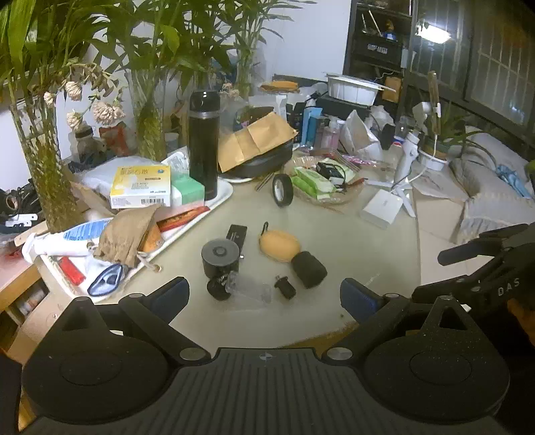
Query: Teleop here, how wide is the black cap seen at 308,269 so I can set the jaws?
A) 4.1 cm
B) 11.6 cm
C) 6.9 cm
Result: A
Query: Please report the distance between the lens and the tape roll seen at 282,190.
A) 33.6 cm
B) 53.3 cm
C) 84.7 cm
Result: B
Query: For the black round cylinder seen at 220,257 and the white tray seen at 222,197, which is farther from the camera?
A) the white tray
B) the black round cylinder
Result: A
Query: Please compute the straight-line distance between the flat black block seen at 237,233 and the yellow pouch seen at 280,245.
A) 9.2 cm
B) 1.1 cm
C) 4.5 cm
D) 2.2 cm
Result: A
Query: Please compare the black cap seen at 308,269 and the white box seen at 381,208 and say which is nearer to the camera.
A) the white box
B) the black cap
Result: B
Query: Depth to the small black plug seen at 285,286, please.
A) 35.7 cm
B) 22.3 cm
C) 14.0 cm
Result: A
